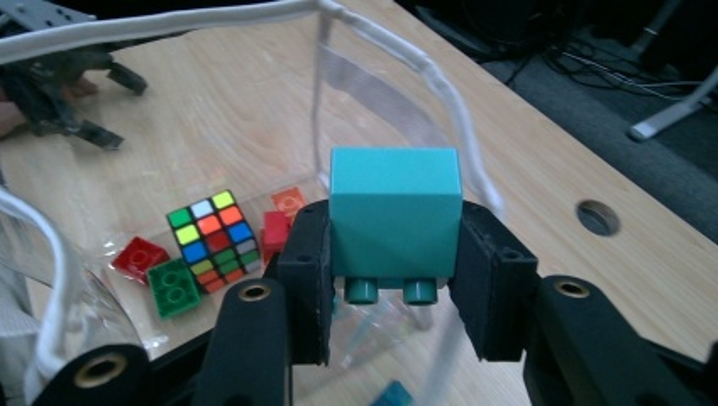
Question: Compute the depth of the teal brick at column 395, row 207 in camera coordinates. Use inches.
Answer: 3.6

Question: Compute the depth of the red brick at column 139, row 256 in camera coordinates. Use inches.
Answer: 12.5

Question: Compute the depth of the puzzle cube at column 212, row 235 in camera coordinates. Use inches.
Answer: 11.5

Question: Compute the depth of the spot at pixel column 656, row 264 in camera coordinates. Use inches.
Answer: 14.8

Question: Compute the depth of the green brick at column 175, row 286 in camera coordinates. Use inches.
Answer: 11.9

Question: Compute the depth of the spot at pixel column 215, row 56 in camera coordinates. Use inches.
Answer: 20.2

